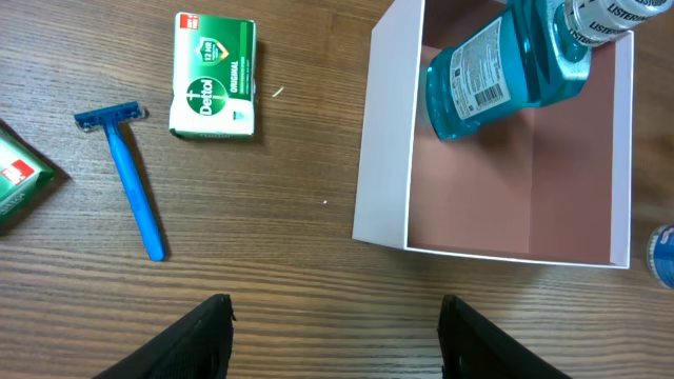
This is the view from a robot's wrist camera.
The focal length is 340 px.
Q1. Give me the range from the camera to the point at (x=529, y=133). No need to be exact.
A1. 35 centimetres

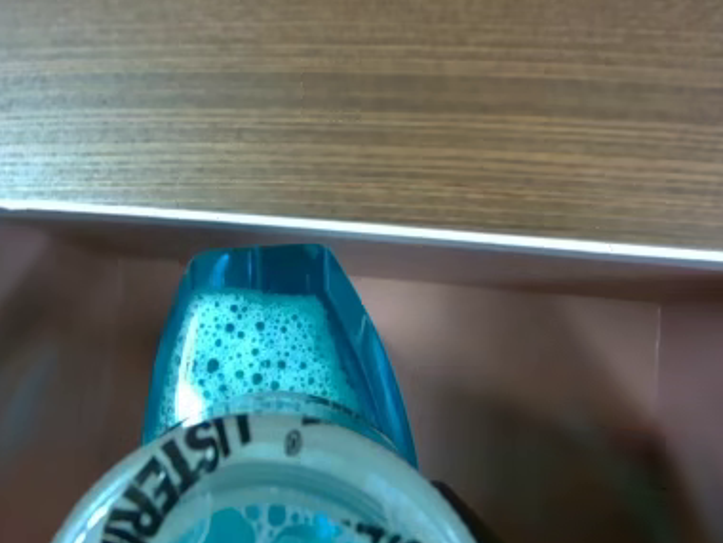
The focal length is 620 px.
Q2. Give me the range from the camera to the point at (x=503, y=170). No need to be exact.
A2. 22 centimetres

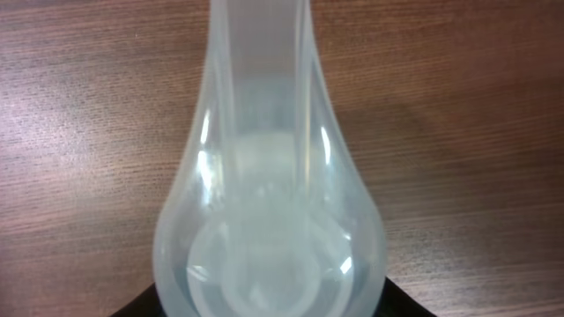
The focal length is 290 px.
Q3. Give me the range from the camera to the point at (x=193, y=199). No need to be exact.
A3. 20 centimetres

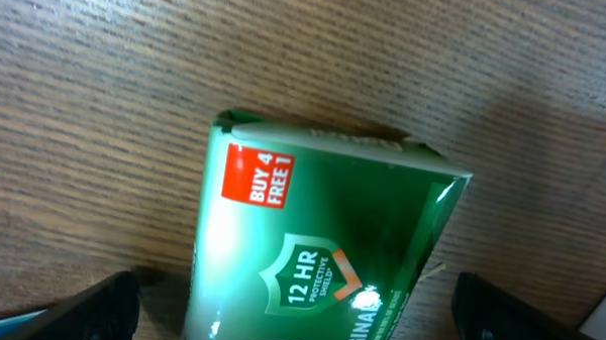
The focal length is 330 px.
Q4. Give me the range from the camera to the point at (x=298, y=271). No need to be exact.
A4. 7 centimetres

